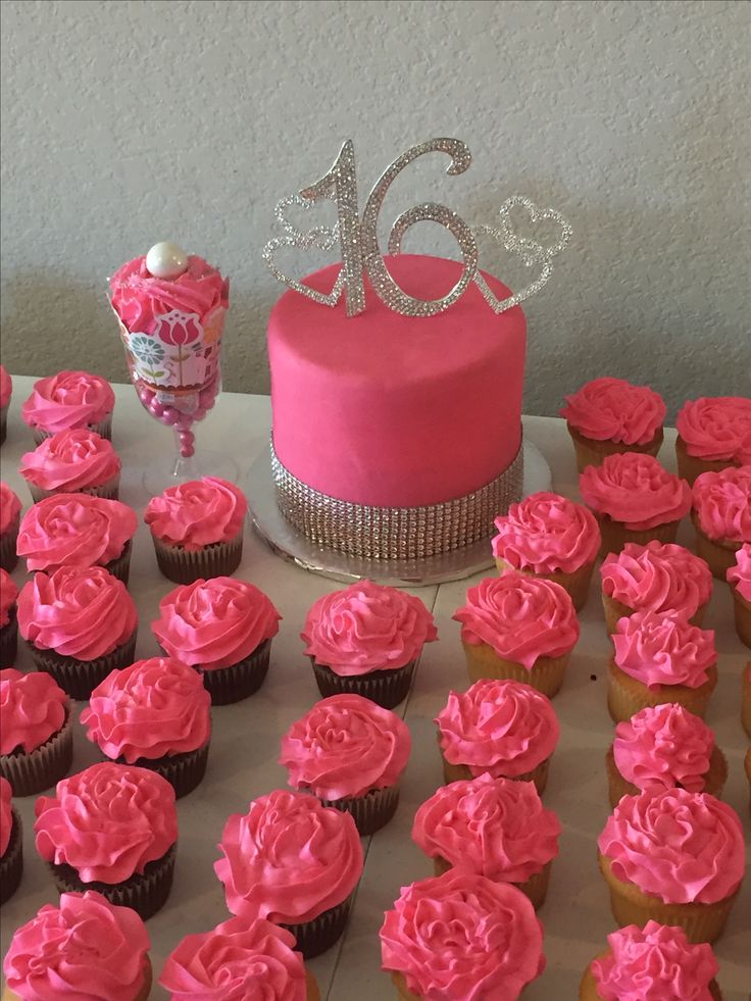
The pink rosette frosting swirl at column 236, row 964 lies at roughly 0.96 m from the camera.
Subtracting the depth of the pink frosted cupcake at column 292, row 867 from that of the white cake stand at column 363, row 565 gives 0.25 m.
In this image, the rhinestone ribbon band at column 396, row 519 is behind the pink ruffled icing at column 489, row 829 by roughly 0.22 m.
From the look of it, the point at column 349, row 40 is 1.37 m from the camera.
Between the pink frosted cupcake at column 292, row 867 and the pink rosette frosting swirl at column 236, row 964, the distance is 0.06 m.
The camera is separated from the rhinestone number 16 cake topper at column 367, row 237 by 1.25 m.
